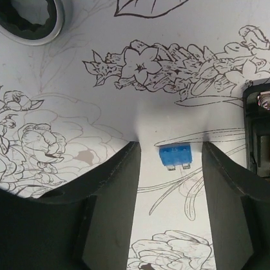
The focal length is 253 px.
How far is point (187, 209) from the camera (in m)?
0.19
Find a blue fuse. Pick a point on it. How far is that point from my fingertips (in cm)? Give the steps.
Where the fingertips would meet: at (162, 146), depth ≈ 15.0 cm
Blue fuse: at (174, 155), depth ≈ 15.2 cm
Ahead = object depth - fingertip depth = 15.2 - 15.0 = 0.2 cm
Right of the fingertips ≈ 0.7 cm
Down from the fingertips ≈ 0.6 cm
Straight-line distance = sqrt(ahead^2 + right^2 + down^2) = sqrt(0.2^2 + 0.7^2 + 0.6^2) = 0.9 cm
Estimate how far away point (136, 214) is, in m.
0.19
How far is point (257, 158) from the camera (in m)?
0.13
